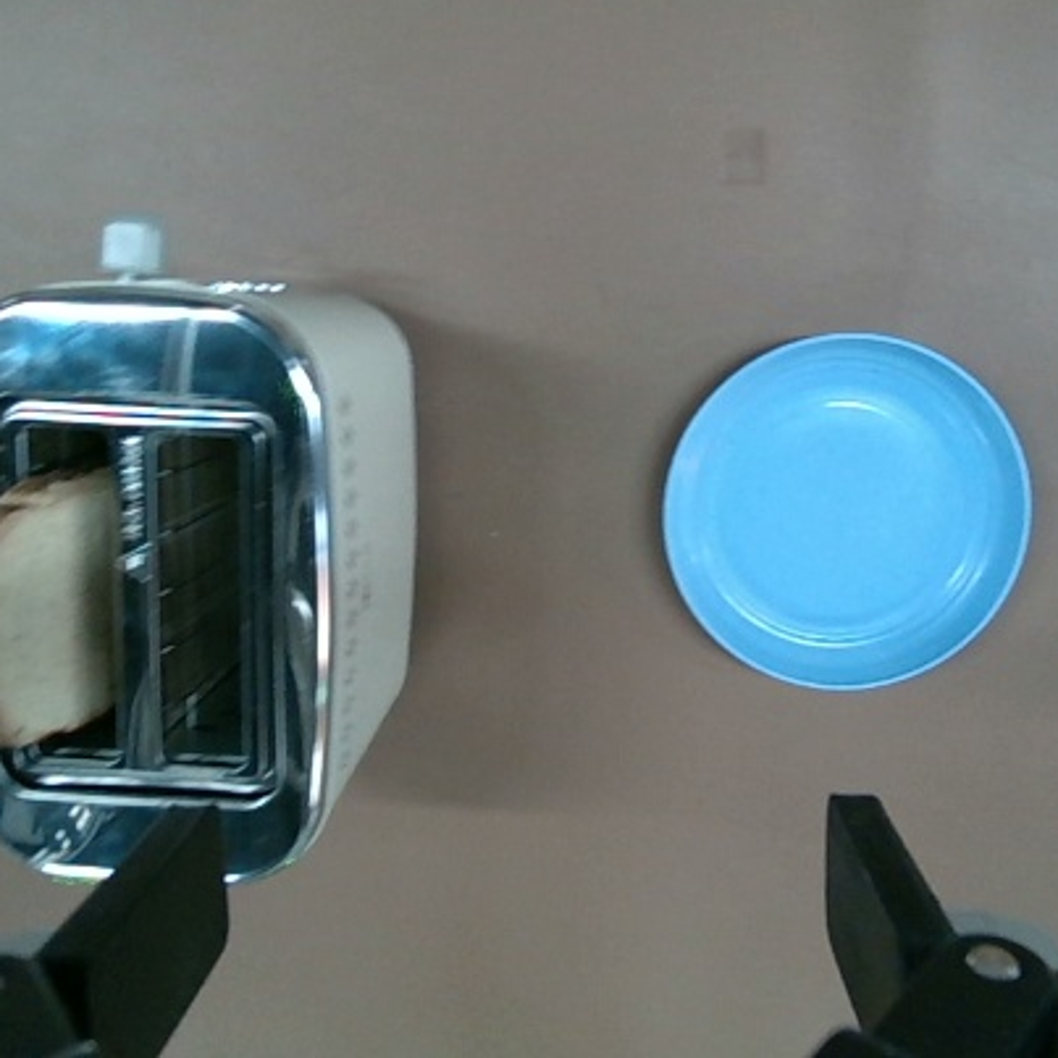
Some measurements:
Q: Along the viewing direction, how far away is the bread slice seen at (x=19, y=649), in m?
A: 0.378 m
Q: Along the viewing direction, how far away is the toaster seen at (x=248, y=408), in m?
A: 0.390 m
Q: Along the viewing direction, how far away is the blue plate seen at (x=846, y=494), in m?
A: 0.570 m
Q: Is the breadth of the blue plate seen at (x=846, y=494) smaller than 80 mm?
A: no
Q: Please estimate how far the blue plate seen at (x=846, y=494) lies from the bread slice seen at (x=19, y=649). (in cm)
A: 40.7 cm
